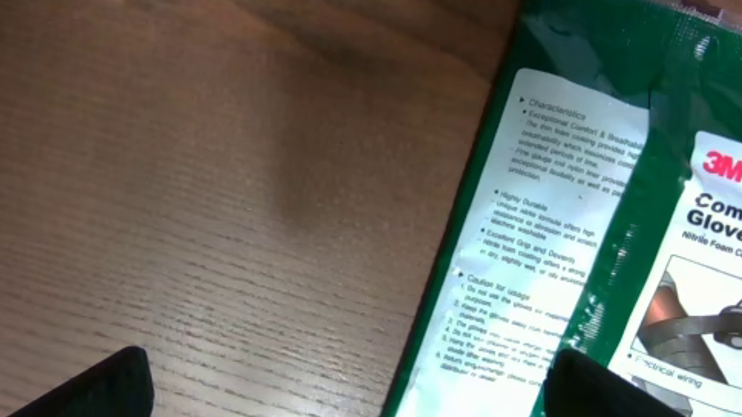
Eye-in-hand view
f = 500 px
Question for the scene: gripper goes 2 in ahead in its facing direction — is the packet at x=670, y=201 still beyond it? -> yes
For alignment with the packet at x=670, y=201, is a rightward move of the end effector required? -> yes
